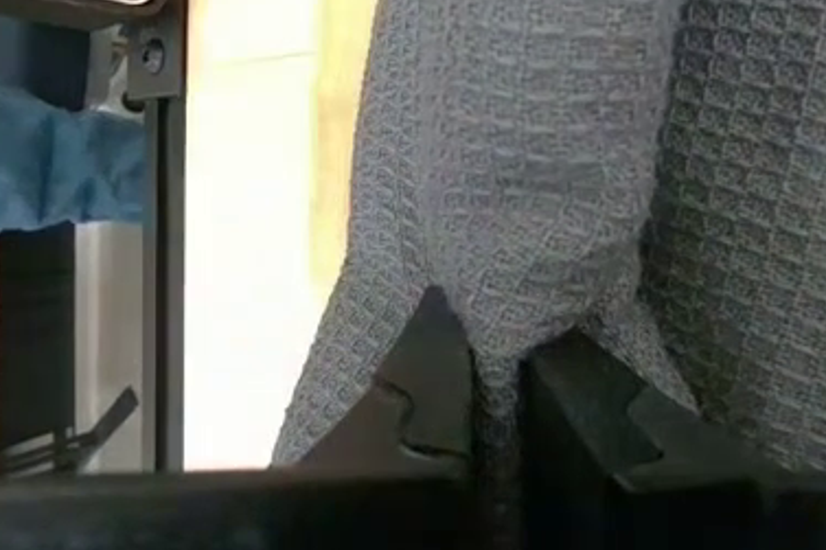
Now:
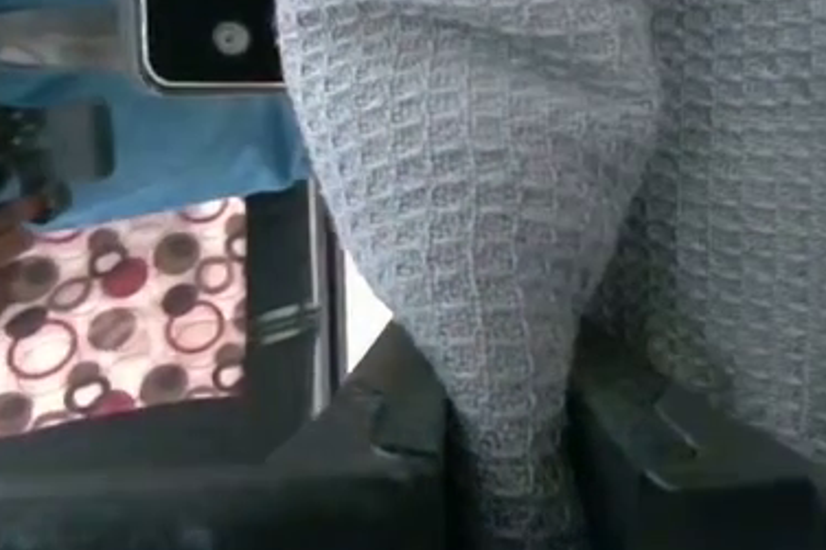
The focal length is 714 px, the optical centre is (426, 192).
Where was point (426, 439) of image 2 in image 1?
on the gripper
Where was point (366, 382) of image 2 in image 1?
on the gripper
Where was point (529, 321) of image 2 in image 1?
moved
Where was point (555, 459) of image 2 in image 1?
on the gripper
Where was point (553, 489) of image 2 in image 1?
on the gripper
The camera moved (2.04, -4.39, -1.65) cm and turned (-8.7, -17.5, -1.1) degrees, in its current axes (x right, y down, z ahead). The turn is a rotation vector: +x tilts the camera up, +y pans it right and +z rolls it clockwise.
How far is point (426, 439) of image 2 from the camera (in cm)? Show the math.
Same point in image 1: it moves with the camera, so can't triangulate
Depth by eye ≈ 6.1 cm
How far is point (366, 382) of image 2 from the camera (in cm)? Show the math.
Same point in image 1: it moves with the camera, so can't triangulate
Depth by eye ≈ 7.2 cm
